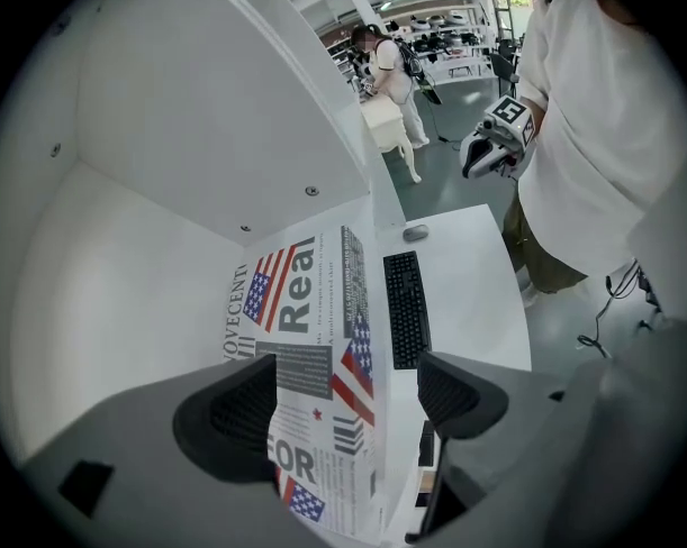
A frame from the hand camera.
**Question:** Say the depth of the surface at <439, 317>.
**Answer:** 0.531 metres

**Question:** The surface at <401, 294> closer than 0.3 metres to the lens? True or false?
**Answer:** False

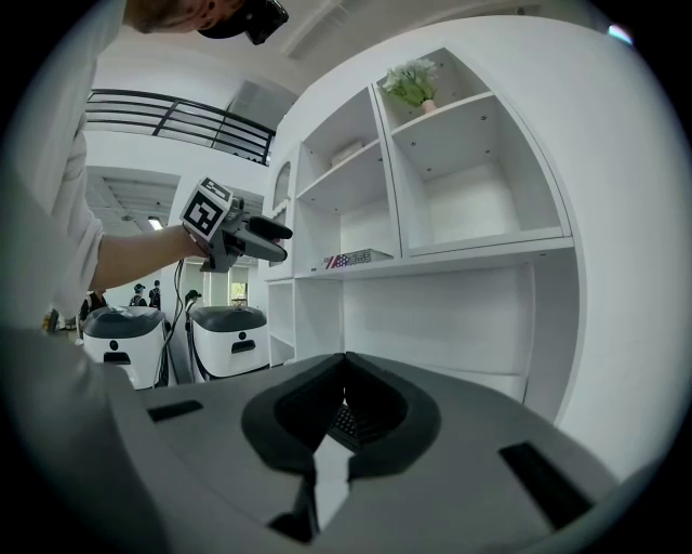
**Question:** Say the depth of the surface at <338, 228>.
**Answer:** 0.756 metres

**Question:** The book at <357, 259> closer than 0.68 metres to the lens? True or false?
**Answer:** True

